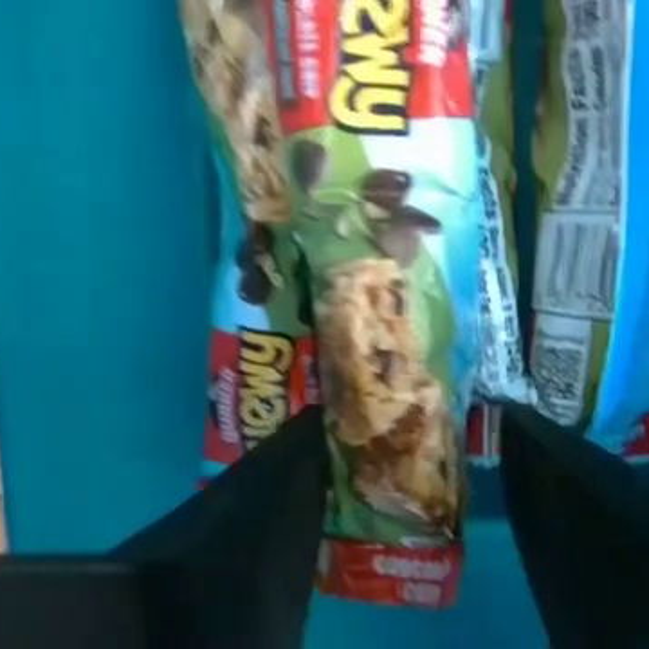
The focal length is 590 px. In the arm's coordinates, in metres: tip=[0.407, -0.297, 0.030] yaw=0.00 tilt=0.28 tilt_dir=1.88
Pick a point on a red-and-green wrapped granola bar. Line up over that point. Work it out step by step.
Red-and-green wrapped granola bar: at (375, 363)
Where the gripper would land: (415, 425)
Error right in the picture: about -0.007 m
Error up in the picture: about 0.013 m
Picture right, in the arm's axes = (cos(yaw), sin(yaw)) = (cos(0.00), sin(0.00)) = (1.000, 0.000)
Picture up, in the arm's axes = (-sin(yaw), cos(yaw)) = (0.000, 1.000)
Move = error right * picture right + error up * picture up = -0.007 * (1.000, 0.000) + 0.013 * (0.000, 1.000) = (-0.007, 0.013) m
Target = tip + move = (0.407, -0.297) + (-0.007, 0.013) = (0.400, -0.284) m
Distance to move = sqrt((-0.007)^2 + 0.013^2) = 0.015 m
Lined up already (within 0.02 m)? 0.015 < 0.02, so yes
